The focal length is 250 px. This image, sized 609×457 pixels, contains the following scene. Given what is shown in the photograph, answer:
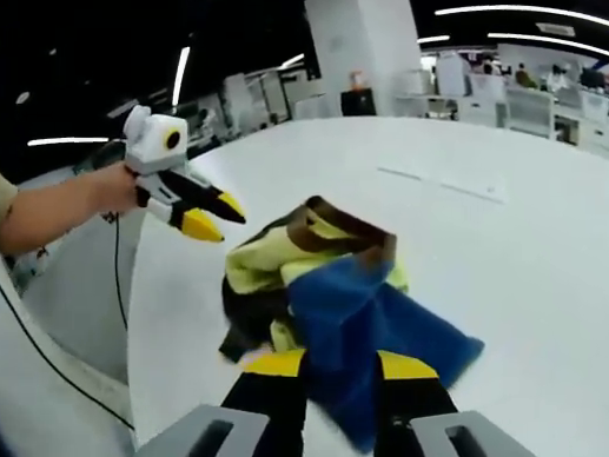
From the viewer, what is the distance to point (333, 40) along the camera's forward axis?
8.387 ft

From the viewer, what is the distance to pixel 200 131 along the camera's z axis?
15.590 ft

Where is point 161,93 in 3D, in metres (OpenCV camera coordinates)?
(-3.280, -3.003, 4.346)

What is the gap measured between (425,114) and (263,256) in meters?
3.164

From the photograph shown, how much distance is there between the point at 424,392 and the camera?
6.4cm

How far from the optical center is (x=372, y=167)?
1.736 ft

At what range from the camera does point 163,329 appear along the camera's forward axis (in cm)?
27.0

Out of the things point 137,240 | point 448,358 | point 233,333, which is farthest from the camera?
point 137,240

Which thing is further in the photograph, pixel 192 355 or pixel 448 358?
pixel 192 355

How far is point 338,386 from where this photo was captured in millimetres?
136

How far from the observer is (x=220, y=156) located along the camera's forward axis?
4.347ft

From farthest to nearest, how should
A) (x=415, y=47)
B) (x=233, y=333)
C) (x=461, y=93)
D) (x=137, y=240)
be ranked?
(x=415, y=47) > (x=461, y=93) > (x=137, y=240) > (x=233, y=333)

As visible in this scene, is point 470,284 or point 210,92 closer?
point 470,284

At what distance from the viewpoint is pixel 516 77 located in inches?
117.97

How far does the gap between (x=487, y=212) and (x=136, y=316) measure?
21.51 inches

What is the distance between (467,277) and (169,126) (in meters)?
0.368

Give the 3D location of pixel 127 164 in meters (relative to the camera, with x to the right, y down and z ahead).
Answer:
(-0.222, -0.080, 0.247)

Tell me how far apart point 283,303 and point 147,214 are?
80.1cm

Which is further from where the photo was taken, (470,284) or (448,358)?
(470,284)

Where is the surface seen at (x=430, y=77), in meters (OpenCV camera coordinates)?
(1.243, -1.584, 1.984)

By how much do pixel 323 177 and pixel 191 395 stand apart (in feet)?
1.591

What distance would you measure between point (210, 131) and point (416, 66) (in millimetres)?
4170

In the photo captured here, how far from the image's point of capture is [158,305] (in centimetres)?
31.4
